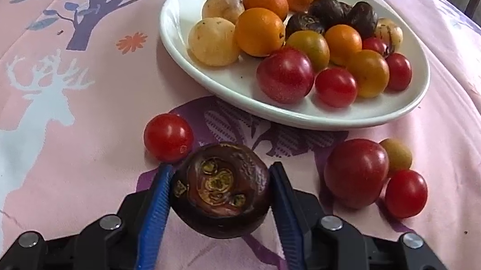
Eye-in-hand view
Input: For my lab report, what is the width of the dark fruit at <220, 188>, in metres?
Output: Looks like 0.039 metres.
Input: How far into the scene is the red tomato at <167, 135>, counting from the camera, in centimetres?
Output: The camera is 16.0 centimetres from the red tomato at <167, 135>.
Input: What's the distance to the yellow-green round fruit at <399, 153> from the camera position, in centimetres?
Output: Around 15.2 centimetres.
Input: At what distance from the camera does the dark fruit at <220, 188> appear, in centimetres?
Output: 10.5 centimetres.
